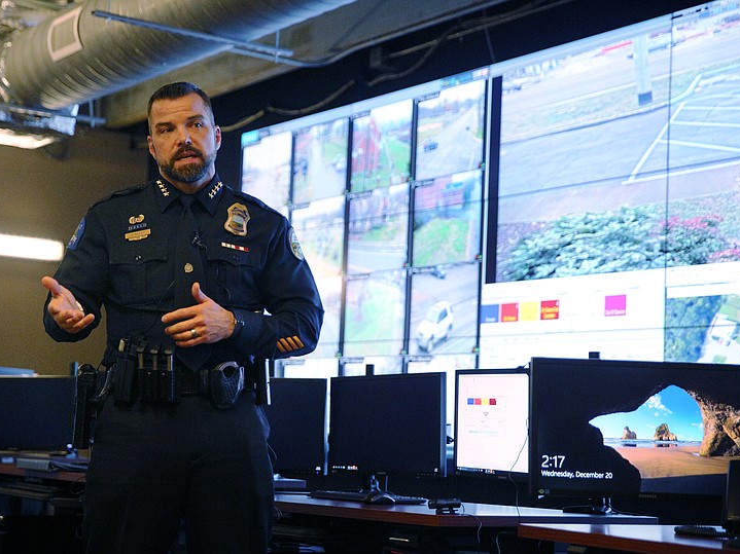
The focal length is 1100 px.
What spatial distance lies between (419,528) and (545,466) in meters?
0.41

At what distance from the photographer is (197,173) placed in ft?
7.84

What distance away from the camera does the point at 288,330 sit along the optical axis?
2.39 m

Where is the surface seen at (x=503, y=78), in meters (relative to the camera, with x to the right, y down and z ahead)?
(0.63, -0.93, 5.13)

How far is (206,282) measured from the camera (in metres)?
2.36

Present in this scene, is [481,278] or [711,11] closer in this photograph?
[711,11]

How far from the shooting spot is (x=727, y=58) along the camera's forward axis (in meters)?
4.23

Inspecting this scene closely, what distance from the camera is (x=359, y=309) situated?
5.80 meters

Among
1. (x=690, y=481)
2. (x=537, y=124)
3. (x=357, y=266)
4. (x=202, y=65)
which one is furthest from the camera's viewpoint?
(x=202, y=65)

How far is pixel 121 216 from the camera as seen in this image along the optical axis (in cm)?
244

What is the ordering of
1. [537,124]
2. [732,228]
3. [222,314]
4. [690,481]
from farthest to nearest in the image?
[537,124] → [732,228] → [690,481] → [222,314]

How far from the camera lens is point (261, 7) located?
4.37 meters

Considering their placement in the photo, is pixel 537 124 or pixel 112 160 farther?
pixel 112 160

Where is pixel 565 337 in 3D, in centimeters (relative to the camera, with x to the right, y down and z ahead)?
(83, 26, 467)

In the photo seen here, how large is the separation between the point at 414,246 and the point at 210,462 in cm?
340

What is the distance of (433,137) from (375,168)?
1.48ft

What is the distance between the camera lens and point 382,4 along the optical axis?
5.65 meters

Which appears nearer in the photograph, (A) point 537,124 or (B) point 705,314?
(B) point 705,314

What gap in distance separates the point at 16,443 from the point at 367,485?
91.9 inches

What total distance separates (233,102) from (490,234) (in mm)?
2431

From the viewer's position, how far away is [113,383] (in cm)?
226

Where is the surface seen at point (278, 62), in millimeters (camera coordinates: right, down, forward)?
(-474, -1112, 5663)

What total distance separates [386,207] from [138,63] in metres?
1.44
